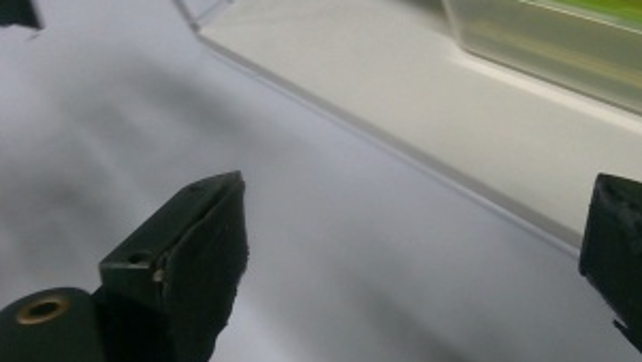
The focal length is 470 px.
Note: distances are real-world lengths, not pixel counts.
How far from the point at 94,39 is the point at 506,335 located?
13.08 inches

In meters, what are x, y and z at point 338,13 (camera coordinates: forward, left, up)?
(0.255, -0.010, 0.092)

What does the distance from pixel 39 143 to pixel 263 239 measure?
6.79 inches

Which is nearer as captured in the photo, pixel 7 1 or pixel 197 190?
pixel 197 190

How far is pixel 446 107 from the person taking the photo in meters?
0.193

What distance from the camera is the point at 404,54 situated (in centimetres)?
22.0

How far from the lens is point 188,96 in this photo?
274 millimetres

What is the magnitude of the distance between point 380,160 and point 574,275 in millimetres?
91

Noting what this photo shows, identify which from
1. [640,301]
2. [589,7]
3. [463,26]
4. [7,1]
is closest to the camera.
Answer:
[640,301]

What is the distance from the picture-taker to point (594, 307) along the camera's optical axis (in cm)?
14.3

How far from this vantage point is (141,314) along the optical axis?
66mm

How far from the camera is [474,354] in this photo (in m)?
0.147

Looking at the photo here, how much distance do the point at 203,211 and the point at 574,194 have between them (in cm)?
13.1

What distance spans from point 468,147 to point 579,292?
6.6 cm

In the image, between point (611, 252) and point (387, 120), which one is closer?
point (611, 252)

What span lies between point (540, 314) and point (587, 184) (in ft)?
0.158

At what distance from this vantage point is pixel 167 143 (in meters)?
0.255

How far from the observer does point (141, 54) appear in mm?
316

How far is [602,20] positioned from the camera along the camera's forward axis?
5.35 inches

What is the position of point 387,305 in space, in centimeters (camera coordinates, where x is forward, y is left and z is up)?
(16.6, -2.4, -4.5)

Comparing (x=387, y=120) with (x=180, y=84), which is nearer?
(x=387, y=120)

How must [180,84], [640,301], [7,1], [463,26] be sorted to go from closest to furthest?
[640,301] < [7,1] < [463,26] < [180,84]

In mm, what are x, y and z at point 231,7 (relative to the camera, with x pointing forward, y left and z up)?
(292, 54, 107)
